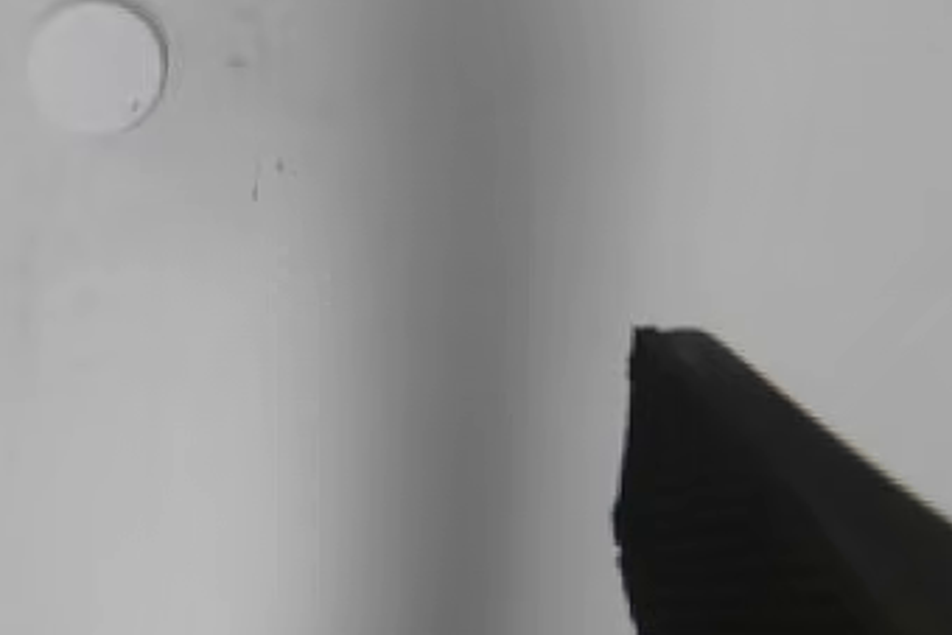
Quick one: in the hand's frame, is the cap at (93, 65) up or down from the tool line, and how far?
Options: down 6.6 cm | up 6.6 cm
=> down 6.6 cm
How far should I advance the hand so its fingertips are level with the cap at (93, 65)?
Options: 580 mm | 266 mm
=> 266 mm
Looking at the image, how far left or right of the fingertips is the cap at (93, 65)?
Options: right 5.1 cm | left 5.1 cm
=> left 5.1 cm
